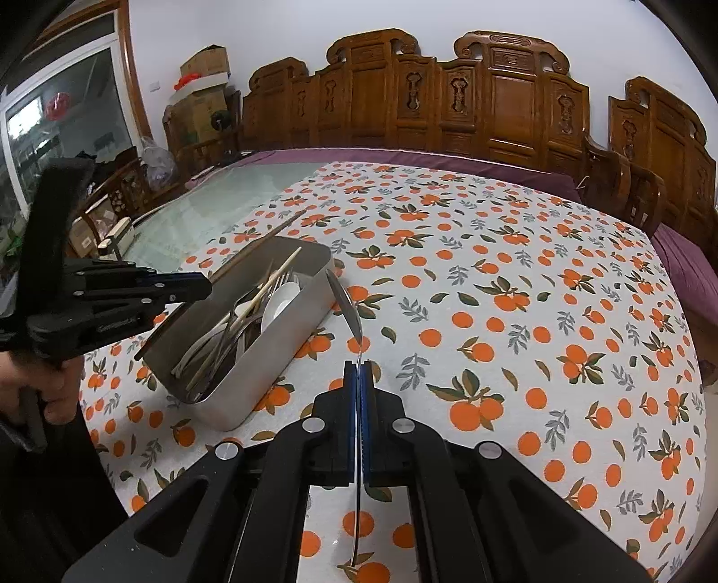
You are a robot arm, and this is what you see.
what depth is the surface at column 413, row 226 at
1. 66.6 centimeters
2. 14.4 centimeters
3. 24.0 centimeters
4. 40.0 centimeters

4

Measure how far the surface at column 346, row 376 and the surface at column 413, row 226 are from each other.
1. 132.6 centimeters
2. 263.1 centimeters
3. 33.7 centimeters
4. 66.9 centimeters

3

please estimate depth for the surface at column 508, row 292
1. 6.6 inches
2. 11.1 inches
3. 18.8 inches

2

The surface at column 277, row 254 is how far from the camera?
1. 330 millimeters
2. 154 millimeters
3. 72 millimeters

1

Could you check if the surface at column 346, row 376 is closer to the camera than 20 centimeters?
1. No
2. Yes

2

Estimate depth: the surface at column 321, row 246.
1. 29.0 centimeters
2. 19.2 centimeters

1

